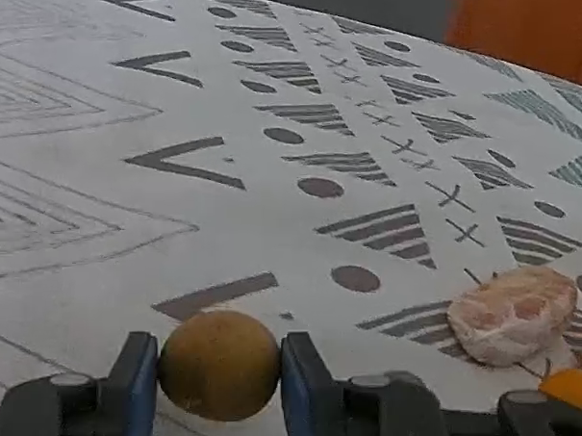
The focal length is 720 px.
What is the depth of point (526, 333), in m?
0.22
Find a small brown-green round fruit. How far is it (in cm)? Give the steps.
Location: (216, 372)
Opposite edges: (203, 416), (237, 313)
Size in pixels = sqrt((237 - 203)^2 + (416 - 313)^2) = 108 px
Physical size ≈ 2.3 cm
Distance from the camera = focal length * physical size / size in pixels = 720 * 2.3 / 108 = 15.3 cm
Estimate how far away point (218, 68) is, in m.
0.36
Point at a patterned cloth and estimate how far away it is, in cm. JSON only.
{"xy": [18, 165], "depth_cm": 24.7}
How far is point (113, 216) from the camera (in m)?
0.24
